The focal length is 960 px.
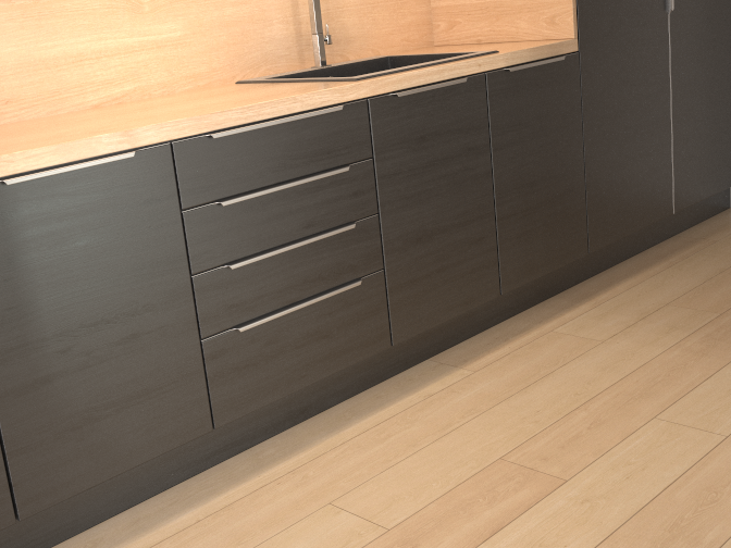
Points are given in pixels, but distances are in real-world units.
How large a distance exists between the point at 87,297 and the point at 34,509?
44 centimetres

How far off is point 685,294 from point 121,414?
6.42ft

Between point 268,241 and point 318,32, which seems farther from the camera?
point 318,32

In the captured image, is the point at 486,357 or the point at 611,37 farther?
the point at 611,37

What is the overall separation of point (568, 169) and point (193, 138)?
151cm

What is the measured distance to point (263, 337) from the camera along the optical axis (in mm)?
2347

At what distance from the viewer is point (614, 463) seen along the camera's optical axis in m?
2.19

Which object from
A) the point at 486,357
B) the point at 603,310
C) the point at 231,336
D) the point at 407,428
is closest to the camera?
the point at 231,336

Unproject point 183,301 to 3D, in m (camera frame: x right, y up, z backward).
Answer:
(-0.41, -0.06, -2.16)

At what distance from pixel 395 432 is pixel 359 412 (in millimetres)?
161

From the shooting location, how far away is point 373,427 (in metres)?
2.48

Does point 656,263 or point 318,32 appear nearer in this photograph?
point 318,32

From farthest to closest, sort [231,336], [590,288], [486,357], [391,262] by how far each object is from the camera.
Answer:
[590,288] → [486,357] → [391,262] → [231,336]

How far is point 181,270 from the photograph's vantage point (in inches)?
84.4

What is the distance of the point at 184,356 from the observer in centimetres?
218

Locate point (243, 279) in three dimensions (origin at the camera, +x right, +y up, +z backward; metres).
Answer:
(-0.29, -0.01, -2.28)

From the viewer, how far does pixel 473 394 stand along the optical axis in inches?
103

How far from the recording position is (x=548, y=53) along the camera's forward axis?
305cm

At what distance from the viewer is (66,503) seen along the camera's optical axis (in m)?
2.07

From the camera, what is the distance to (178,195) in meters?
2.12

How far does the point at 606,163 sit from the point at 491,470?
1.52 meters

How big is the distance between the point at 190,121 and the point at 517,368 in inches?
47.3

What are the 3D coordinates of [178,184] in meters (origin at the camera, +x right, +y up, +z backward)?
(-0.41, 0.20, -2.11)
